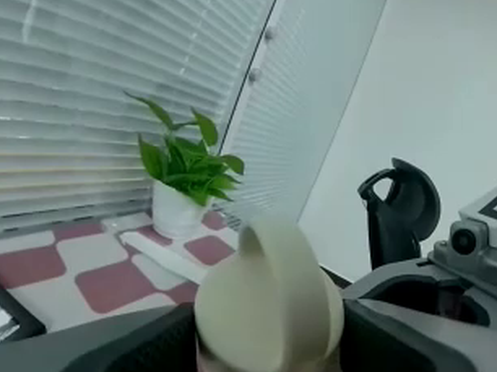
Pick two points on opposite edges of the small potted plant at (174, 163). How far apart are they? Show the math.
Actual size ≈ 12.7 cm
Endpoints: (146, 169), (224, 154)
Apparent size = √((224 - 146)² + (169 - 154)²) = 79 px
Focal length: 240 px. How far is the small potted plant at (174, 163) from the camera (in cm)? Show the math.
Depth = focal length · actual size / apparent size = 240 · 12.7 / 79 = 38.6 cm
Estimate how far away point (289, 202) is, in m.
1.332
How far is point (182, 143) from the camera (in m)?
0.419
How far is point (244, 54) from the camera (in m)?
0.531
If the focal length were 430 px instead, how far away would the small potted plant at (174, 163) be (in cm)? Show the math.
Depth = focal length · actual size / apparent size = 430 · 12.7 / 79 = 69.1 cm
